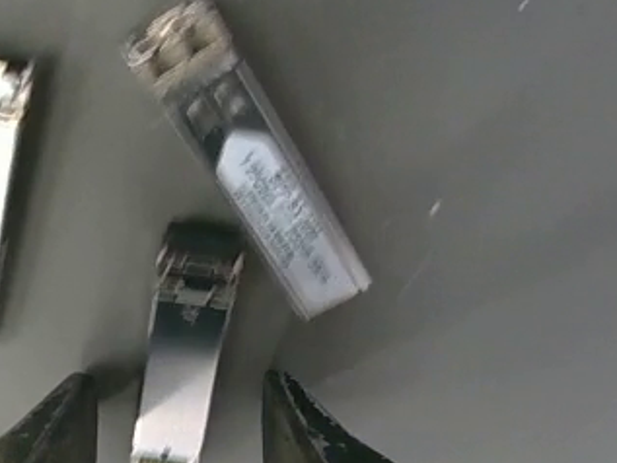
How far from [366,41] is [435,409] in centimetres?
7.4

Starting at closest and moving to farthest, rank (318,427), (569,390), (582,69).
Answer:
(318,427), (582,69), (569,390)

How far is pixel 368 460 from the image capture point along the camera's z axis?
9.9 cm

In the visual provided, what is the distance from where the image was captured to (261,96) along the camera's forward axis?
0.398 feet

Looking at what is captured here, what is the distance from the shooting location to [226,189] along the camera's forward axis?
0.414 feet

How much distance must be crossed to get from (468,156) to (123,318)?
6.7cm

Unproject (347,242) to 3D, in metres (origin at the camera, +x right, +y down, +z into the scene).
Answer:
(0.006, 0.002, 0.135)

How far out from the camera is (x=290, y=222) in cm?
13.0

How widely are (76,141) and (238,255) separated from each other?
0.109ft

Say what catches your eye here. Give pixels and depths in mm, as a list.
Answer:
- small silver plug (183, 358): 137 mm

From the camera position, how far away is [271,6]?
12.0 cm

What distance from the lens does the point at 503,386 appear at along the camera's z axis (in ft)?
0.507

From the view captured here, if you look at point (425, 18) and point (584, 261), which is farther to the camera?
point (584, 261)

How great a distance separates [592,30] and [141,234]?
0.261ft

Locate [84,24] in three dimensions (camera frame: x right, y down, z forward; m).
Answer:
(-0.035, -0.032, 0.116)

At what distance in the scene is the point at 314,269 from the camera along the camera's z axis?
5.33 inches

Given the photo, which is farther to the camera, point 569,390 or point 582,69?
point 569,390

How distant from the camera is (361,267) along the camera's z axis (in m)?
0.137
